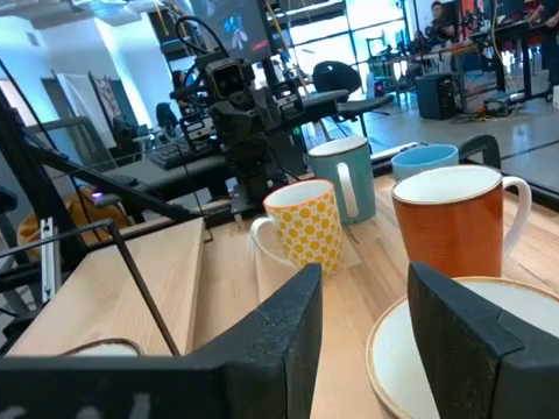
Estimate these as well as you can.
Q1. Turning the picture a quarter turn clockwise, is the yellow-patterned mug at (302, 204) then below or above the reddish-brown mug at (448, 197)?
A1. Above.

Q2. If the robot turned its wrist camera as little as possible so that the reddish-brown mug at (448, 197) just slipped out of view, would it turn right or left?
A2. Left.

Q3. A laser rangefinder at the camera fires one pulse that strikes both the reddish-brown mug at (448, 197) and the blue mug at (340, 157). Does the reflection off the reddish-brown mug at (448, 197) come back earlier?
A3. Yes.

